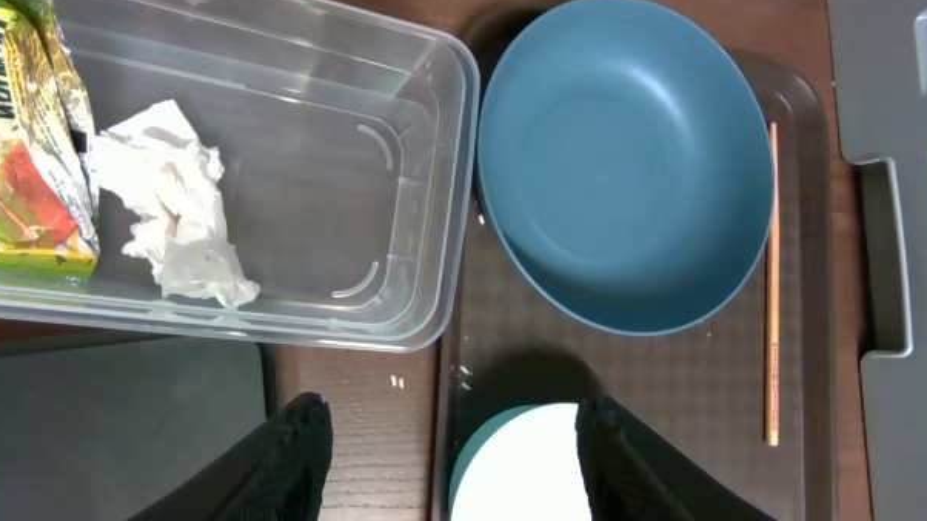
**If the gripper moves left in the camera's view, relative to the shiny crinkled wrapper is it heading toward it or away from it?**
toward it

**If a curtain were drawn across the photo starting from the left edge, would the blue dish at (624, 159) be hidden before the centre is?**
no

